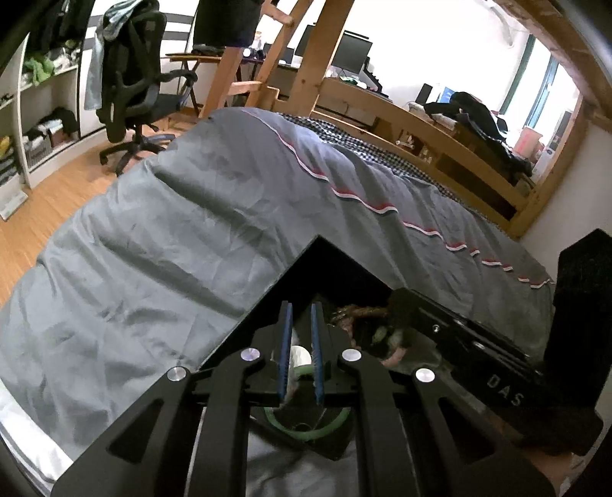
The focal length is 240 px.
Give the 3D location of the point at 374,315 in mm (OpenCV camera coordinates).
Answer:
(76, 66, 242)

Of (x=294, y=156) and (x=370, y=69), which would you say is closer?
(x=294, y=156)

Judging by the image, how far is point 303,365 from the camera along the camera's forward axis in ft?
0.676

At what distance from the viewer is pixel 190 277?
0.675 feet

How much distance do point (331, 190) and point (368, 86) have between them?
1.733 meters

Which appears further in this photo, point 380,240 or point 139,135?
point 139,135

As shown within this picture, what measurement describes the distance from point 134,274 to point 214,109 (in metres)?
0.541

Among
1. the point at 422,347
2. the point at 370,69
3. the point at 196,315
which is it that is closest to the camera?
the point at 196,315

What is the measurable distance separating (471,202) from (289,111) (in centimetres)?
80.5

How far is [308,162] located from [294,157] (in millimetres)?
49

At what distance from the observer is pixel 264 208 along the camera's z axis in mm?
265

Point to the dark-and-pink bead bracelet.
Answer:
(381, 336)

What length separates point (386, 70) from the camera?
4.570 ft

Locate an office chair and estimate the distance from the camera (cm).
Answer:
(134, 88), 72.5 cm

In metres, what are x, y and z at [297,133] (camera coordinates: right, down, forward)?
(-0.013, -0.246, 0.435)

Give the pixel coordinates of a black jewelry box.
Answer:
(302,267)

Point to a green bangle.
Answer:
[306, 430]

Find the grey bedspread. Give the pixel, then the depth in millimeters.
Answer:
(190, 229), 218 millimeters

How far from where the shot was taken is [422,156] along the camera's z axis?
1020mm

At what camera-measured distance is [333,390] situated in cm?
6.4

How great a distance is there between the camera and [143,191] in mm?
194

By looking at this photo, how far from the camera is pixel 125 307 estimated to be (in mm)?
157
